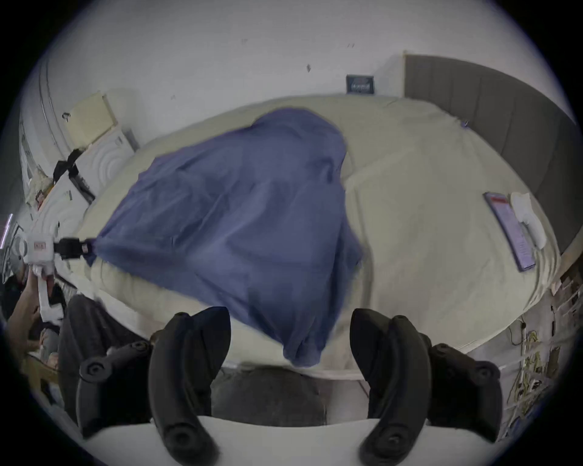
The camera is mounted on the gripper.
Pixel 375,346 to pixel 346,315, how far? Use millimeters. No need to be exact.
about 77 mm

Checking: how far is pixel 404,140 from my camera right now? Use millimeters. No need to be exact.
about 287 mm

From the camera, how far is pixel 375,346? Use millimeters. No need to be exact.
about 69 mm

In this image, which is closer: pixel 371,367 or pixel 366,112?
pixel 371,367

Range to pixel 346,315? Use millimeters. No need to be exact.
about 144 mm

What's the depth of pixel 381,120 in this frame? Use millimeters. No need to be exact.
about 361 mm

